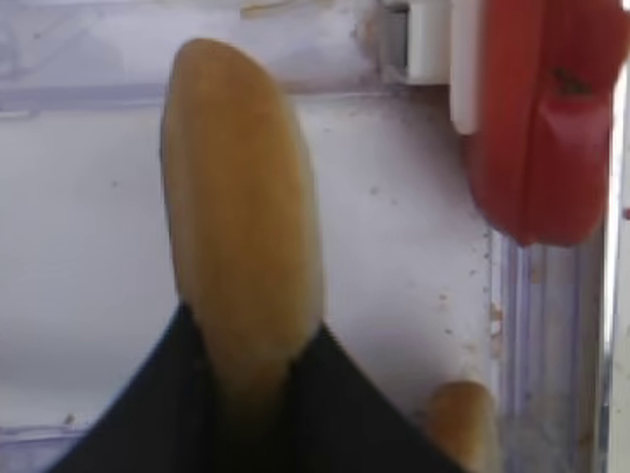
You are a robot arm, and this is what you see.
Operator: need distance the spot at <544, 354> to the spot at <592, 275>
I need it in cm. Roughly is fine.
Robot: 3cm
Operator: Could you estimate how far the spot at <235, 81> is from the camera (cm)? Roughly is fine.
Robot: 11cm
Operator: Can you tell how far the spot at <544, 354> is from the camera (cm)? Roughly is fine.
Robot: 26cm
Operator: Camera-to-spot at <209, 145> range (cm)? Roughly is fine.
Robot: 10cm
Operator: Could you estimate how far the spot at <161, 242> is from the camera (cm)? Roughly is fine.
Robot: 25cm
Operator: Depth reading at the spot at <522, 425> (cm)? Roughly is fine.
Robot: 27cm
Operator: Between the spot at <365, 208> and the spot at <235, 81>, what's the distance (cm)? Roughly is fine.
Robot: 14cm
